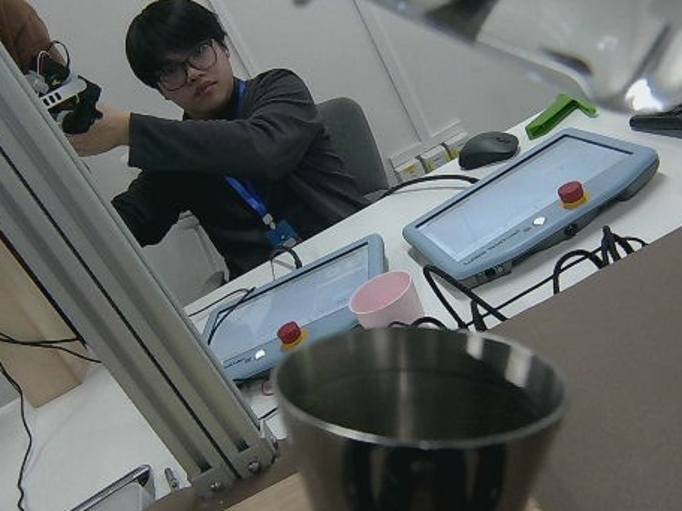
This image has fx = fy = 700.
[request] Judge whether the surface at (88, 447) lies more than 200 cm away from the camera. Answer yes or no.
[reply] No.
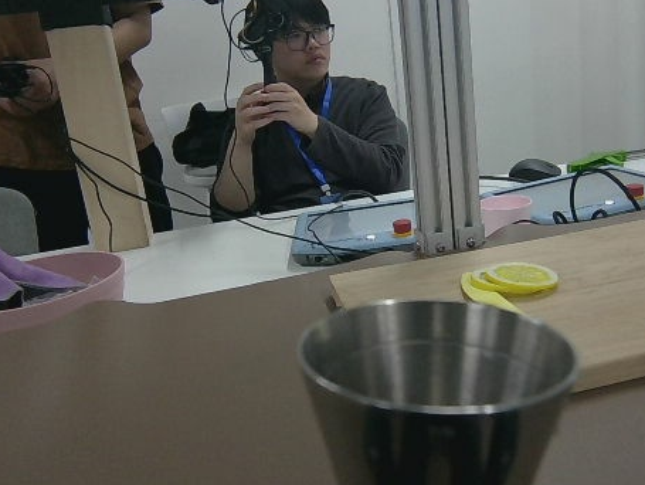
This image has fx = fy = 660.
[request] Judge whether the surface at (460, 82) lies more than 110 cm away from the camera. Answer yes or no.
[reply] No.
